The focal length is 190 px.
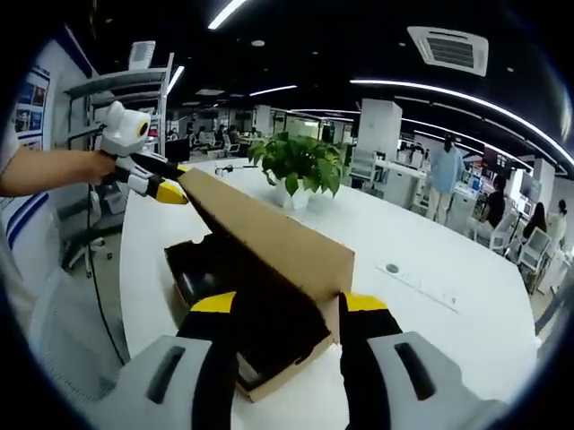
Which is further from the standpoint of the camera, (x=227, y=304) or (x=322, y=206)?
(x=322, y=206)

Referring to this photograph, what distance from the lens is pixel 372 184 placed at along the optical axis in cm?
324.1

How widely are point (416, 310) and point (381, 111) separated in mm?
5722

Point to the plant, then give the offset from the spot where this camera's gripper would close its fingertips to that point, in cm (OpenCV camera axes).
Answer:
[300,166], offset (3.3, -21.2, 50.6)

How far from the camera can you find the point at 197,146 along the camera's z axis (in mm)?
5430

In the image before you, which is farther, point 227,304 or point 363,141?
point 363,141

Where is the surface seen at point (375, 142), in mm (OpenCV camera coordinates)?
(2537, -2011, 4822)

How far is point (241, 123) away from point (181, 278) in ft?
22.745

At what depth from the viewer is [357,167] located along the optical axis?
3116 millimetres

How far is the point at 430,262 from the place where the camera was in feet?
1.511

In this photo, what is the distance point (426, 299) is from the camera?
32.6cm

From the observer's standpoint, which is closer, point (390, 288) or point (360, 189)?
point (390, 288)

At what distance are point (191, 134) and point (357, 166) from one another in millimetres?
5687

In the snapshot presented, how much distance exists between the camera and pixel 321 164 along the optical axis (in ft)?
1.983

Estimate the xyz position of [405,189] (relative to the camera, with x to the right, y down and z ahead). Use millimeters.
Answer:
(1902, -364, 2615)

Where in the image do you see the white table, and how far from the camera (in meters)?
(430,296), 0.333 meters

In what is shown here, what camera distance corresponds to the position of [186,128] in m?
5.577

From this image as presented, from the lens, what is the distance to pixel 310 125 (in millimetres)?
5888

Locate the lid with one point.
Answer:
(277, 237)

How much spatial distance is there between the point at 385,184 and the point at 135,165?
3.669 metres
